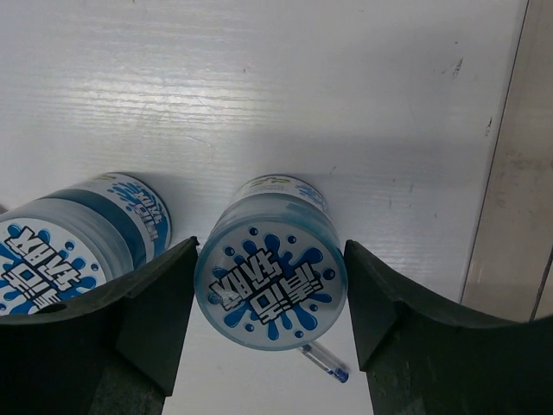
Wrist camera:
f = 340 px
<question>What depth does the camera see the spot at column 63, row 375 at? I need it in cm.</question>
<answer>6.0 centimeters</answer>
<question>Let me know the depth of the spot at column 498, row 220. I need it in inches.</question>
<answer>7.9 inches</answer>
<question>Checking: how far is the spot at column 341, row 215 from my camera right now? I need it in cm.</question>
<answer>20.3 centimeters</answer>
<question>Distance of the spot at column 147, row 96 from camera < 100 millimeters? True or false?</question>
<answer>false</answer>
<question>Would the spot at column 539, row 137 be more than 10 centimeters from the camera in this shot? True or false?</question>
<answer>true</answer>
